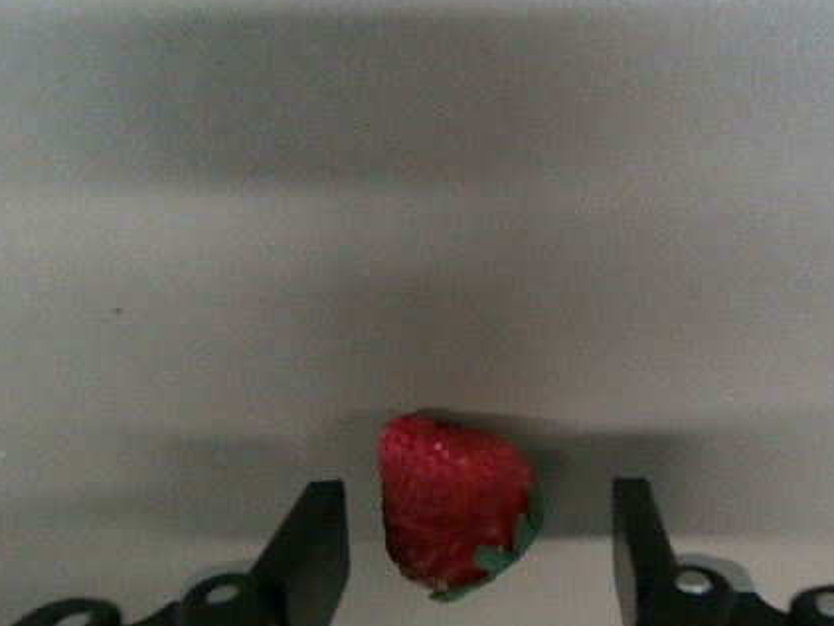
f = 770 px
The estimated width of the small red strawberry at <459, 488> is 0.030 meters.
